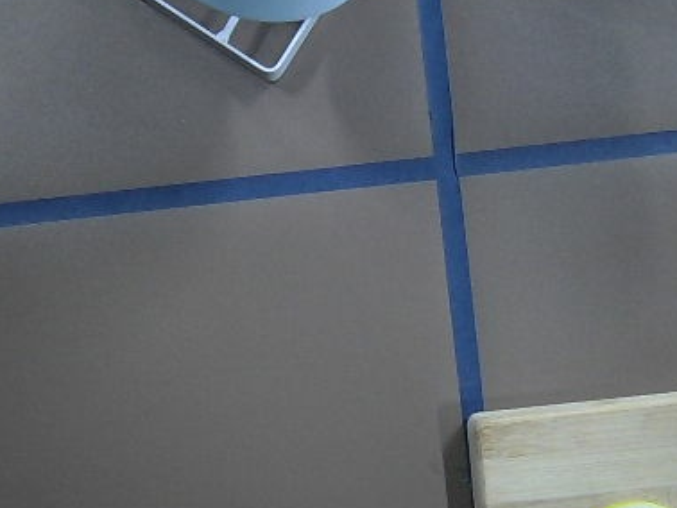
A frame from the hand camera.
pixel 590,61 depth estimate (centimeters): 36.6
pixel 566,437 observed depth (centimeters): 34.0
pixel 414,392 camera range (centimeters): 35.4
camera range to pixel 566,281 (centimeters): 36.0
pixel 457,27 to pixel 566,281 dist (centimeters): 11.8
depth of pixel 201,462 (centimeters): 34.9
Euclidean pixel 201,462–pixel 414,392 (centimeters): 9.6
pixel 468,424 camera depth (centimeters): 34.6
